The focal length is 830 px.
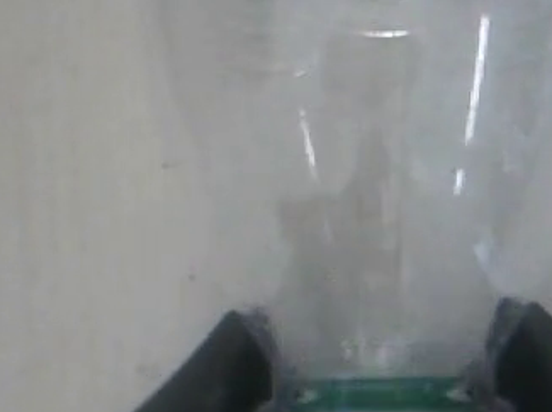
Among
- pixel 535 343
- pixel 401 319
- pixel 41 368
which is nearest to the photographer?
pixel 535 343

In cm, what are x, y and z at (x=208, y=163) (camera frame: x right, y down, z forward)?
(-1.2, -0.7, 14.8)

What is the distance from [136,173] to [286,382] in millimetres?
50

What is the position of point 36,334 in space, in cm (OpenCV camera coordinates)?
(-4.1, 2.3, 15.2)

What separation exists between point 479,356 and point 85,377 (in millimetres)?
68

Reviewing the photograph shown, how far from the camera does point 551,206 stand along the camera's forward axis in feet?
0.43

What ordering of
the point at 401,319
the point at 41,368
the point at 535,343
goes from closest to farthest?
the point at 535,343
the point at 401,319
the point at 41,368

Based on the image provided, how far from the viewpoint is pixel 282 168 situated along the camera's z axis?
0.472 ft

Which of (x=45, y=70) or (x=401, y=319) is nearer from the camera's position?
(x=401, y=319)

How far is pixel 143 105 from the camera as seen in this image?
0.15m

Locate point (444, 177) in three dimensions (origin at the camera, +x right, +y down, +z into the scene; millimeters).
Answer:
(27, -5, 135)

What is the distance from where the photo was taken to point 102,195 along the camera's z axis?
0.498ft

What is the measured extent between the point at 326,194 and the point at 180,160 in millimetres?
28

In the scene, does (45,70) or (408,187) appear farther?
(45,70)

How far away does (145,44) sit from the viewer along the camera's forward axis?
0.15m

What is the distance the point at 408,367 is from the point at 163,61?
0.07 metres

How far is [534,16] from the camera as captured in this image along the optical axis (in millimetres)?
136

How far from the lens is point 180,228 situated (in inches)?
5.81

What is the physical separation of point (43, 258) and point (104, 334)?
0.058 ft

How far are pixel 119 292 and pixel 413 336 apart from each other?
5.2 centimetres

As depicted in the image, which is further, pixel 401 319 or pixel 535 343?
pixel 401 319

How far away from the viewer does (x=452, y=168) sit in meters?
0.14

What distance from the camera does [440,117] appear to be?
0.14 m
